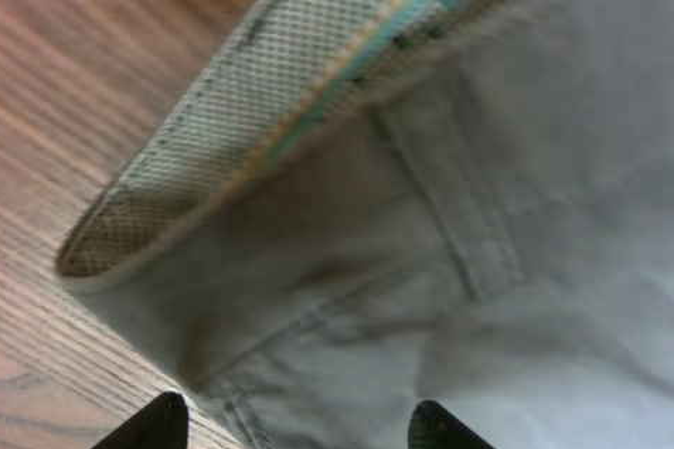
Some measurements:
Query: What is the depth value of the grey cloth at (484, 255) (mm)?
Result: 101 millimeters.
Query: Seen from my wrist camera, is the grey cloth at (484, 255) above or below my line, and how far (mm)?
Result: Up by 28 millimeters.
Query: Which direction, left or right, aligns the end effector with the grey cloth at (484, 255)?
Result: Right.
